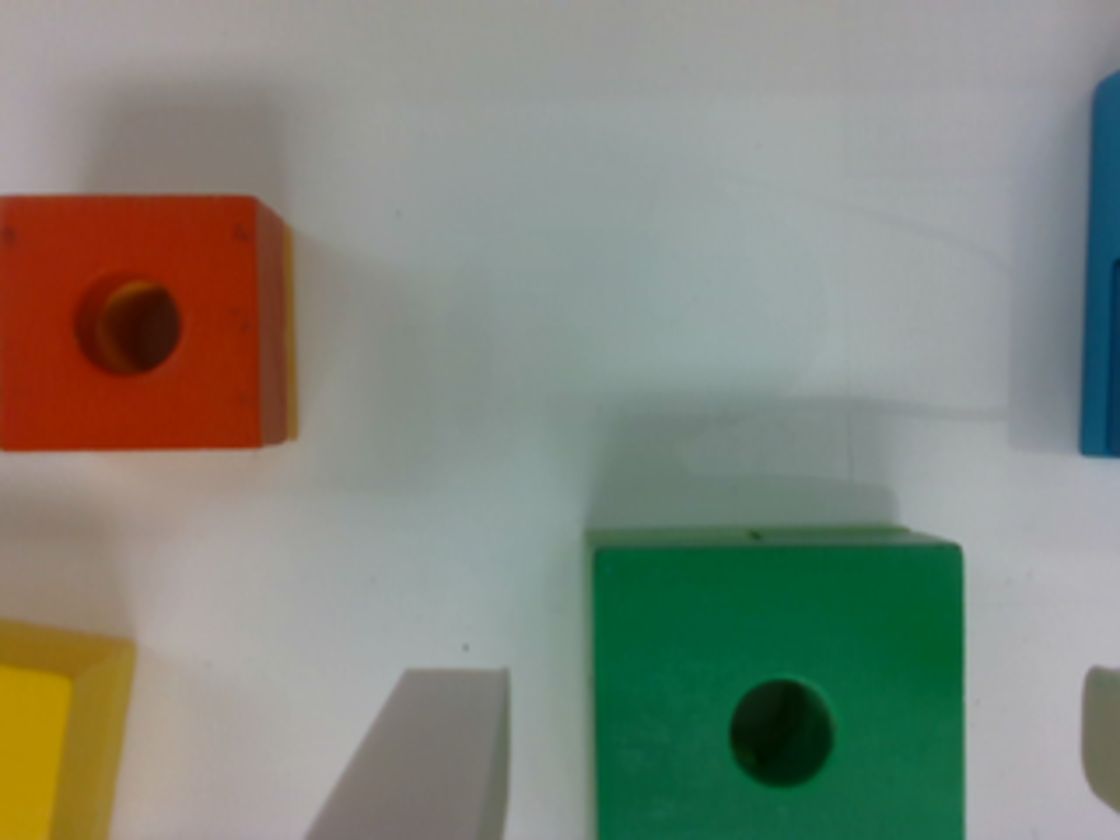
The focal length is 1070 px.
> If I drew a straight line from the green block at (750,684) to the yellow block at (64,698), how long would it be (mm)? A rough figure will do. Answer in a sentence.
It comes to 109 mm.
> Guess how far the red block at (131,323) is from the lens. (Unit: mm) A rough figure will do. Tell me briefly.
Close to 185 mm.
